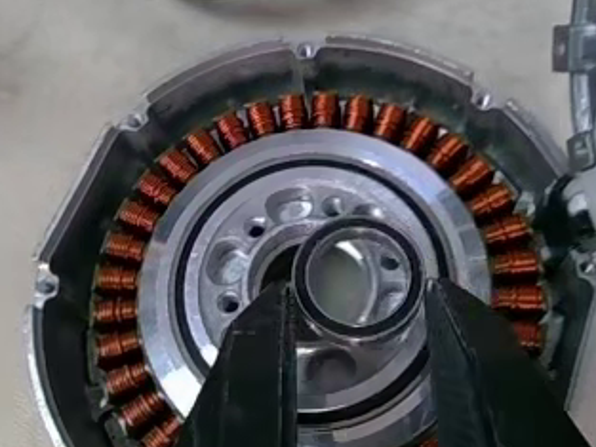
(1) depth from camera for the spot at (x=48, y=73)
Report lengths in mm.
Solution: 172 mm.
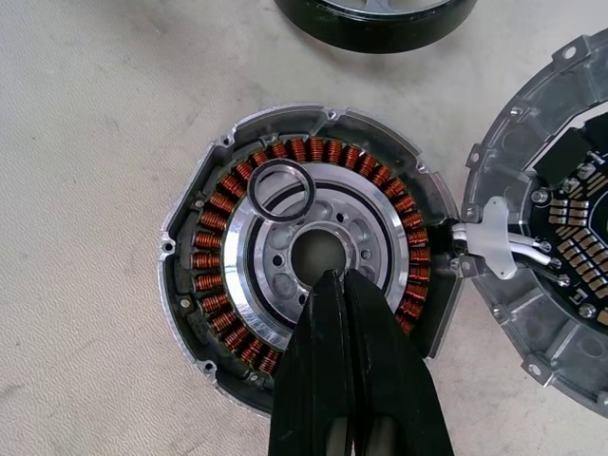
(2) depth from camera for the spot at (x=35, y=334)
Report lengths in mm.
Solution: 111 mm.
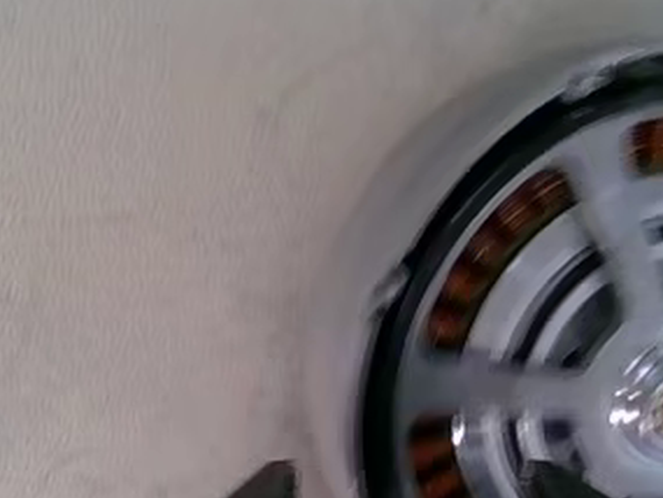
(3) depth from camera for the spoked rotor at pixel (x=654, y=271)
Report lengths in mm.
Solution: 122 mm.
